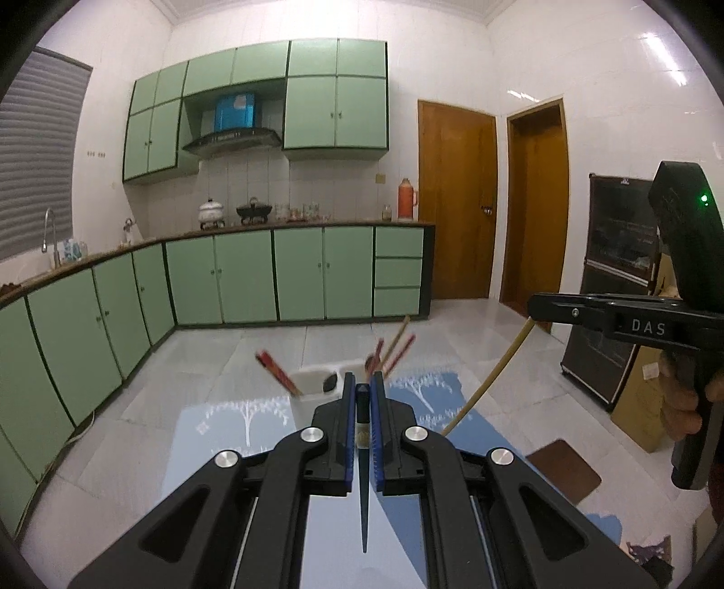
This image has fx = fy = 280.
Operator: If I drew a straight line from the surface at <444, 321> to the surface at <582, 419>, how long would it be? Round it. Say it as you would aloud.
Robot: one hundred thirty-eight centimetres
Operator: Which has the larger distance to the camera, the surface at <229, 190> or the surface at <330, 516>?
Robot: the surface at <229, 190>
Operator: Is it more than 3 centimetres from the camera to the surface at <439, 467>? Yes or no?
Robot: yes
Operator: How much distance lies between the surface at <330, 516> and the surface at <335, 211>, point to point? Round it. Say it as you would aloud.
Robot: two hundred thirty-seven centimetres
